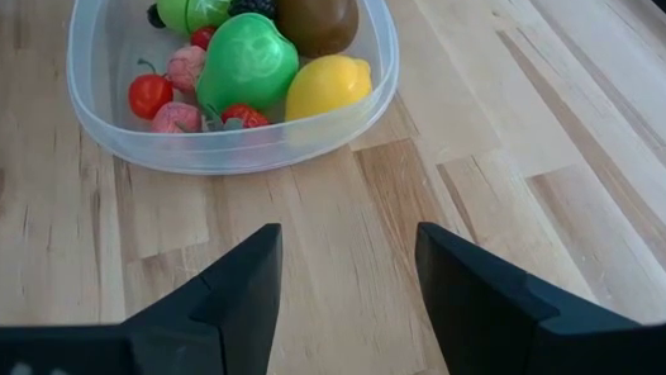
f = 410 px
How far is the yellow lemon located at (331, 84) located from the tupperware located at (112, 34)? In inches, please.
6.6 inches.
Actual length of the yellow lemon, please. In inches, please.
1.7 inches.
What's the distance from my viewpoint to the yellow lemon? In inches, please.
8.2 inches.
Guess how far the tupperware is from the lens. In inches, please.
10.8 inches.
